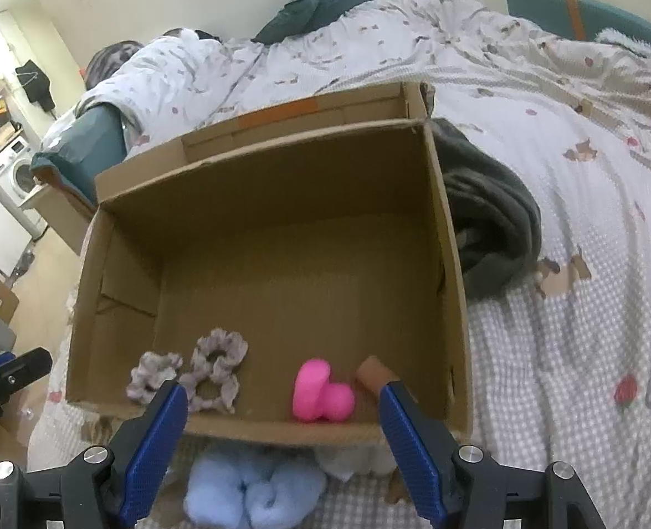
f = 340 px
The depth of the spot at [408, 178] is 0.25 m.
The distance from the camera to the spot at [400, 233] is 0.29 m.
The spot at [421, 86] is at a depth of 0.21 m.
